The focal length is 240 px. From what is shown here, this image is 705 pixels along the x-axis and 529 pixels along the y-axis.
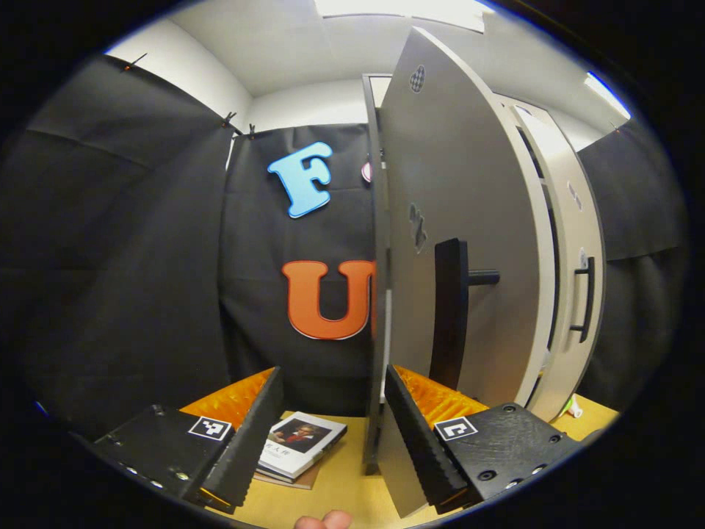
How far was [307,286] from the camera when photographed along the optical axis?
0.655 m

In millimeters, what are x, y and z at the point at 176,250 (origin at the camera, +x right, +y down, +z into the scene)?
(-439, -42, 467)

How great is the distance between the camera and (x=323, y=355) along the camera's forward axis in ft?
2.079

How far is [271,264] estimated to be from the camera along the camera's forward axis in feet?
2.155

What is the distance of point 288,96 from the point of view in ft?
3.516

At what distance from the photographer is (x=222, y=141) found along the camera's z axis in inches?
23.55

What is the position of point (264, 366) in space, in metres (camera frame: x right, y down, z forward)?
(-0.269, 0.359, 0.621)

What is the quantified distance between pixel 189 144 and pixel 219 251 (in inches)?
15.56

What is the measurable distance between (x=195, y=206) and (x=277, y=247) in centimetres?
28.3

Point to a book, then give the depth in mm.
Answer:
(299,441), 310 mm

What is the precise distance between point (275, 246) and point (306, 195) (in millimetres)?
205

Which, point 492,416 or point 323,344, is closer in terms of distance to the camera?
point 492,416

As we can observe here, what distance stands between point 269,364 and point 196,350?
0.229m

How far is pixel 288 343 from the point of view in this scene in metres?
0.632

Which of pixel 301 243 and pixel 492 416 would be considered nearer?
pixel 492 416

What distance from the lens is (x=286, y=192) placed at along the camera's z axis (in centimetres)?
68.8

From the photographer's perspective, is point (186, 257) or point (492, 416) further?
point (186, 257)

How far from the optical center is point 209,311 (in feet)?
1.829
